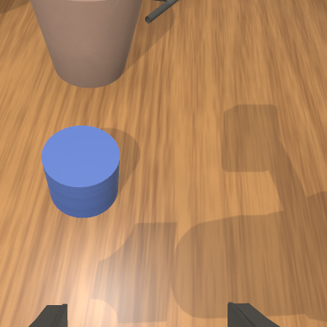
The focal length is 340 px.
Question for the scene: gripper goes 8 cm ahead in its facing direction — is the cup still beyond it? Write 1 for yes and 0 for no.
1
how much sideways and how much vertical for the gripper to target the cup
left: 3.5 cm, up: 16.1 cm
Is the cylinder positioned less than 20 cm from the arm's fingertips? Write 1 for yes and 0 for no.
1
